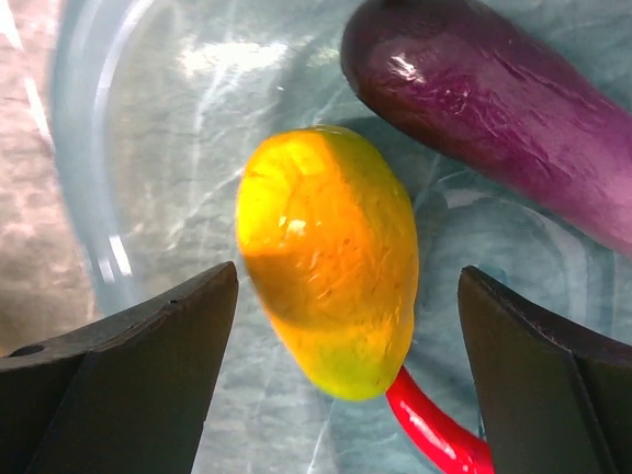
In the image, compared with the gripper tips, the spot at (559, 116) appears higher.
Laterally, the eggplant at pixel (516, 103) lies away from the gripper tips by 49 millimeters right.
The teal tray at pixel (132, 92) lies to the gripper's left.
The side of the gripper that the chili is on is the right.
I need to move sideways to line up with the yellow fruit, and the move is 7 millimeters left.
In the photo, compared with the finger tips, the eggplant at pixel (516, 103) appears higher.
